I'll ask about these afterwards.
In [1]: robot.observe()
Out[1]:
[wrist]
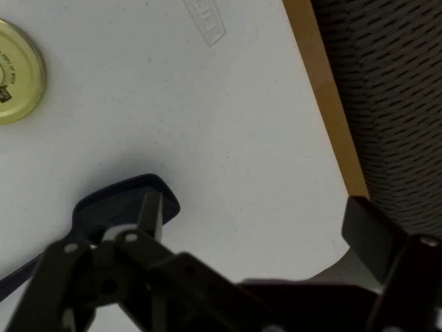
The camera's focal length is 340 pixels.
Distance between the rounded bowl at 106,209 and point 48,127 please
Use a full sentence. Going straight from the rounded bowl at 106,209 to point 48,127 covers 7.6 cm.
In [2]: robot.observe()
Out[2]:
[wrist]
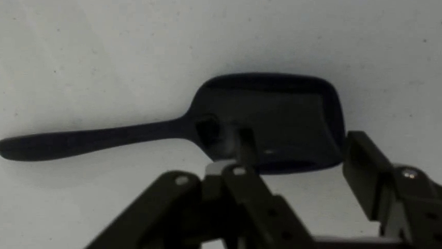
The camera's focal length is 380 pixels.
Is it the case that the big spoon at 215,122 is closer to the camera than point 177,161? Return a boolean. True
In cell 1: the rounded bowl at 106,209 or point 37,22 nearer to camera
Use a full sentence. In the comparison between the rounded bowl at 106,209 and point 37,22, the closer to the camera is point 37,22.
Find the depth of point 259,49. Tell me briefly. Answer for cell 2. The distance between the lens and point 259,49 is 20.4 cm.
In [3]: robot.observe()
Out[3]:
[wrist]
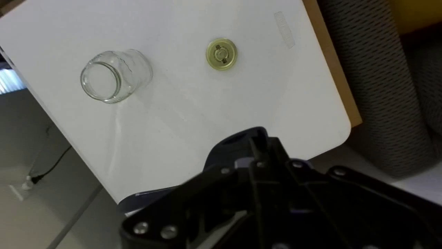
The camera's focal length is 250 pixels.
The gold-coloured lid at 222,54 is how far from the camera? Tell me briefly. The depth of the gold-coloured lid at 222,54 is 54.6 cm.
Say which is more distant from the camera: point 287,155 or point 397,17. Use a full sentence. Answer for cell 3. Between point 397,17 and point 287,155, the one that lies farther from the camera is point 397,17.
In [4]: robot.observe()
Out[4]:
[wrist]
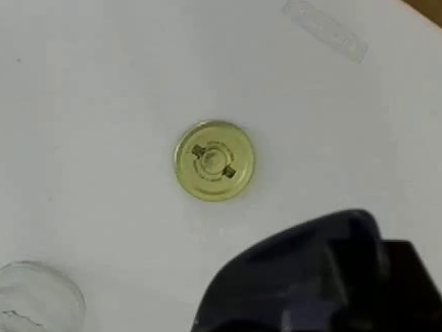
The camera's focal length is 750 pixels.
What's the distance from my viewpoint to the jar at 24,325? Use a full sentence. The distance from the camera to the jar at 24,325 is 49.0 cm.
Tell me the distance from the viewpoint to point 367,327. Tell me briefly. Looking through the camera, point 367,327 is about 12.4 cm away.
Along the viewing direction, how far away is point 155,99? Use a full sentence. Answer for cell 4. By my estimate, point 155,99 is 61.9 cm from the camera.
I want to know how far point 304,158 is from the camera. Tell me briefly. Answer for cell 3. Point 304,158 sits 63.5 cm from the camera.
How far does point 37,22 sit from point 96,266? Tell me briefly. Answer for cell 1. Point 96,266 and point 37,22 are 18.0 cm apart.
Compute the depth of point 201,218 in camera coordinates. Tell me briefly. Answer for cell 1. Along the camera's viewing axis, point 201,218 is 31.4 cm out.
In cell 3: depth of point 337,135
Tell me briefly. The distance between the lens and point 337,135 is 61.5 cm.
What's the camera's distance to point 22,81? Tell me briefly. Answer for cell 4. The distance between the lens and point 22,81 is 60.9 cm.
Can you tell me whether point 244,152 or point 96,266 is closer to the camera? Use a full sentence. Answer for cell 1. The nearer to the camera, of point 244,152 and point 96,266, is point 96,266.
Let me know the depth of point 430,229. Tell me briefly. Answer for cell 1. The scene depth at point 430,229 is 50.7 cm.
